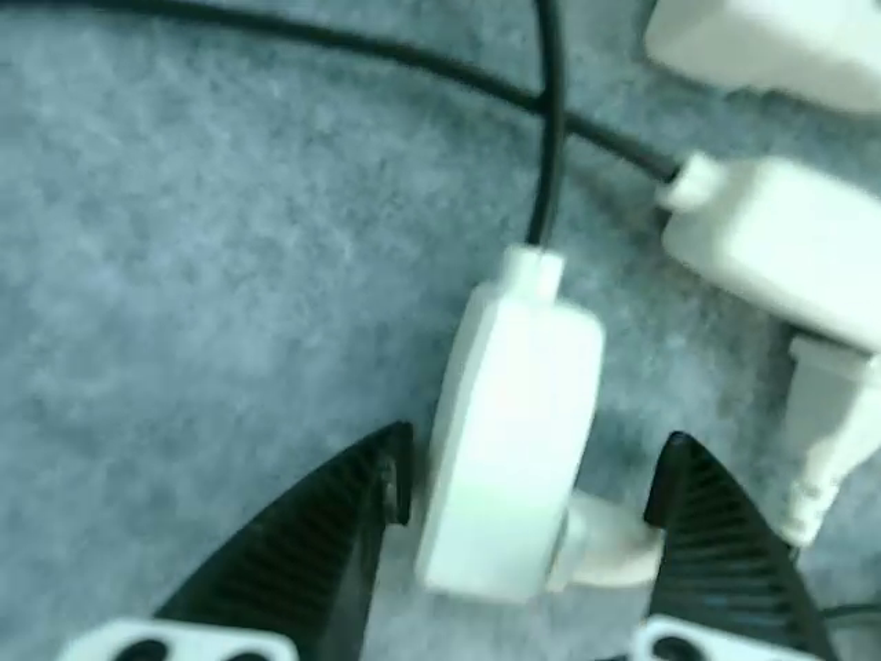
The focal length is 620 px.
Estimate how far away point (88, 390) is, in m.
0.11
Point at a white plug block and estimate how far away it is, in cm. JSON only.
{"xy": [512, 412], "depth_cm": 9.4}
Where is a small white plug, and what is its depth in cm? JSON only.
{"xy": [826, 412], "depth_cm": 11.1}
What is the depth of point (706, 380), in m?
0.13
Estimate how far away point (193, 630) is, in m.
0.07
